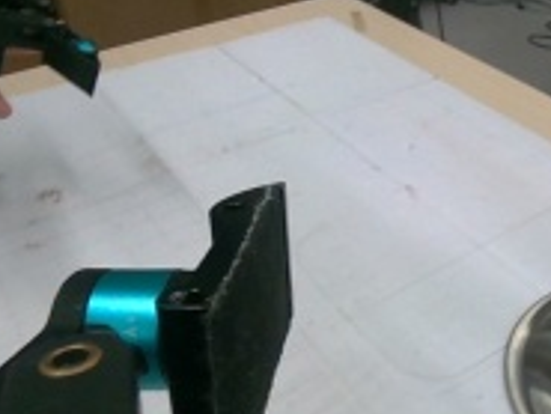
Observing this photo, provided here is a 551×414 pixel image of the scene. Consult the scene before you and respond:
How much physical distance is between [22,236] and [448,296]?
278mm

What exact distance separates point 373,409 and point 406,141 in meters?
0.248

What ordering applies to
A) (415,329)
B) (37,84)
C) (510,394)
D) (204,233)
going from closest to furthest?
(510,394) → (415,329) → (204,233) → (37,84)

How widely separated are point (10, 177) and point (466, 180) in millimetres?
333

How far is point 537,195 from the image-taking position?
0.426 meters

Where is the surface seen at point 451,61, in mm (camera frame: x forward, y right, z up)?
(641, 179, 149)

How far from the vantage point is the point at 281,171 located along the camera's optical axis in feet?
1.591

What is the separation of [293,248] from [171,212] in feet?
0.311

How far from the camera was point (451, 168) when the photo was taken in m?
0.464

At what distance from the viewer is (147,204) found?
1.540ft

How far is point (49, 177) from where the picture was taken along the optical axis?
510mm

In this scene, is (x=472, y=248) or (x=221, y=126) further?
(x=221, y=126)

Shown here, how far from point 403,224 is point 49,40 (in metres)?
0.246

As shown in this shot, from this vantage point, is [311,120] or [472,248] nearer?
[472,248]

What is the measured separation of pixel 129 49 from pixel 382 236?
1.437ft

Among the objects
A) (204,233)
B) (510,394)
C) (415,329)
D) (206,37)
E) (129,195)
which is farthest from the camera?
(206,37)

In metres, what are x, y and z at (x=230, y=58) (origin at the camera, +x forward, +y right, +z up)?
(0.653, -0.041, 0.146)

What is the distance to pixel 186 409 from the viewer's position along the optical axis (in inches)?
2.91

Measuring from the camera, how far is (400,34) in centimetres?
70.0

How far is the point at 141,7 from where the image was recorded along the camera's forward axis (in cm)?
195.7

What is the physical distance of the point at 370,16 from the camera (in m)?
0.754

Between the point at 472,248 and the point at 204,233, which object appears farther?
the point at 204,233

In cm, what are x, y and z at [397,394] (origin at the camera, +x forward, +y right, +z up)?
(31.5, 6.1, -9.3)
